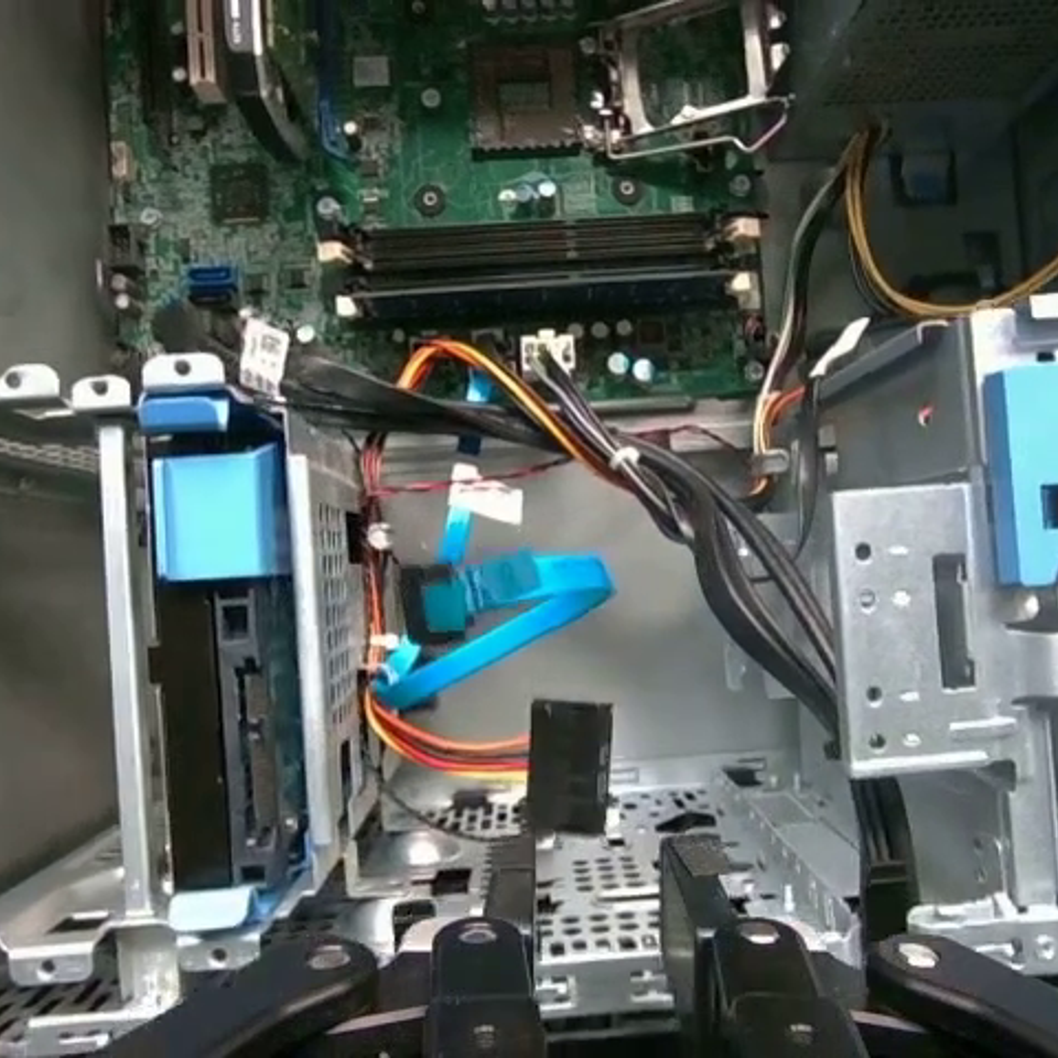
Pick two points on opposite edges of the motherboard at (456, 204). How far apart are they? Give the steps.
Physical span ≈ 24.3 cm
Endpoints: (113, 204), (757, 204)
Apparent span = 757 - 113 = 644 px
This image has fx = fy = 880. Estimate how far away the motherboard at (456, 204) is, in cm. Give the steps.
Distance from the camera = focal length * physical span / apparent span = 880 * 24.3 / 644 = 33.2 cm
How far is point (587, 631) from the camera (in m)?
0.347
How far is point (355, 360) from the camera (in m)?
0.328
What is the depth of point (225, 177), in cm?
32.7
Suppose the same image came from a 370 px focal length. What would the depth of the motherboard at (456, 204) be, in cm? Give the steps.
Distance from the camera = focal length * physical span / apparent span = 370 * 24.3 / 644 = 14.0 cm
